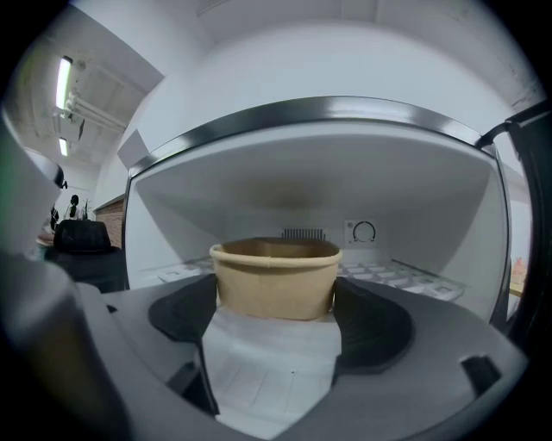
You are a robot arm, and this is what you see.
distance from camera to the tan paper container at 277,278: 6.6 cm
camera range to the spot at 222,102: 45.2 cm
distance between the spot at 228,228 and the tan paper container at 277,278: 26.0 cm
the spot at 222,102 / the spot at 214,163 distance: 64.6 cm
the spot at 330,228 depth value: 24.3 cm
